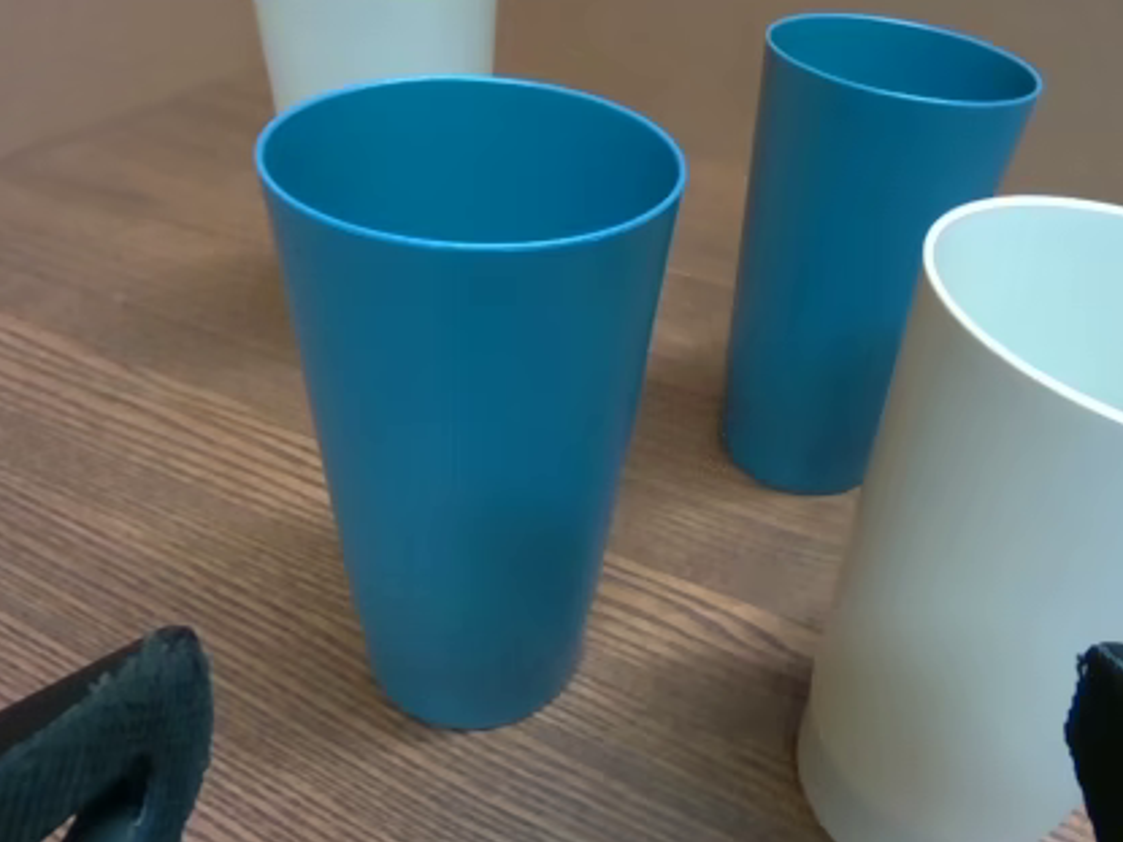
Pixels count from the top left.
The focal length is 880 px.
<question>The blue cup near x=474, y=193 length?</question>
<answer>Roughly 16.5cm.</answer>
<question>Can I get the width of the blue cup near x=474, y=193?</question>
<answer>It measures about 7.4cm.</answer>
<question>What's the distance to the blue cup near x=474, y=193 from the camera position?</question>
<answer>Close to 23.7cm.</answer>
